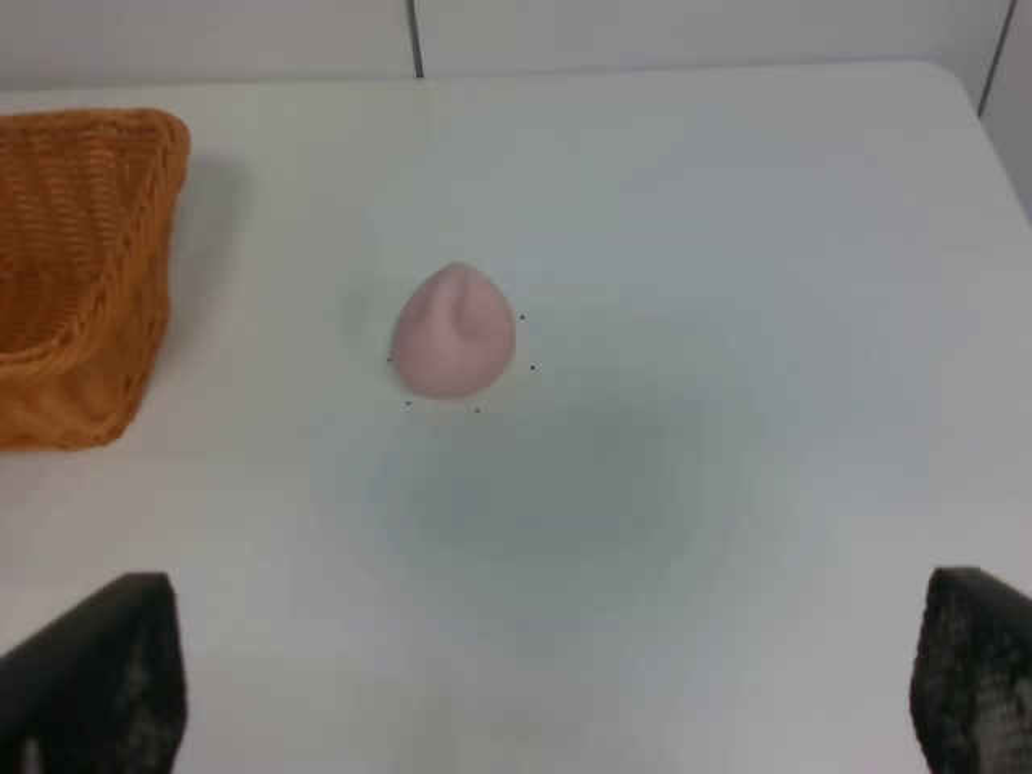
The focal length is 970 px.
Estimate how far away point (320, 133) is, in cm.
65.8
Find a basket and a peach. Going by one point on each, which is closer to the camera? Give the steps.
Basket: pixel (73, 274), depth ≈ 55.3 cm
Peach: pixel (455, 331), depth ≈ 47.4 cm
Depths: 47.4 < 55.3
Answer: peach
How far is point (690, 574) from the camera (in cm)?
41.5
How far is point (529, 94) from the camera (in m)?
0.673
